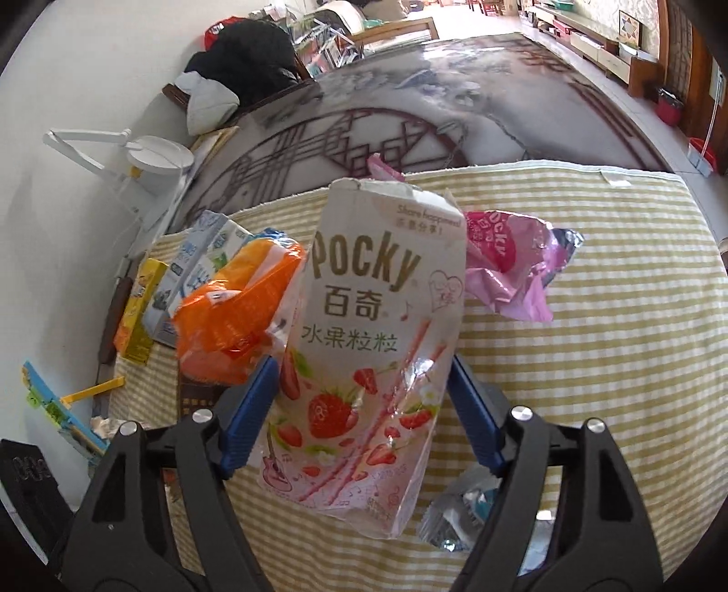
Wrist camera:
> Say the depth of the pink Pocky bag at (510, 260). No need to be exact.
approximately 13 cm
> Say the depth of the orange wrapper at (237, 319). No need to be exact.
approximately 14 cm
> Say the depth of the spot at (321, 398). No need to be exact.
approximately 10 cm
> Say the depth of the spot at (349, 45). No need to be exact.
approximately 124 cm
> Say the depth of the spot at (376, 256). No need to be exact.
approximately 9 cm
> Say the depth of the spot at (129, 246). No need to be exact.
approximately 46 cm
